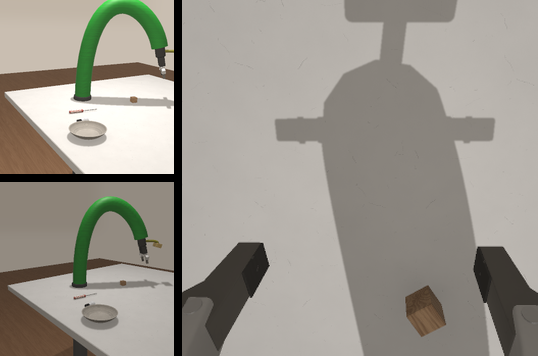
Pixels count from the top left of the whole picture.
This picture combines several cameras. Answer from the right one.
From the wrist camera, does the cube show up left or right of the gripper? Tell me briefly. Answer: Right.
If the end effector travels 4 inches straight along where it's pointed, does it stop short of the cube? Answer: No.
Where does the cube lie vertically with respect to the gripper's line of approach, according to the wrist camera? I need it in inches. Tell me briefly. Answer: Just 5.6 inches down.
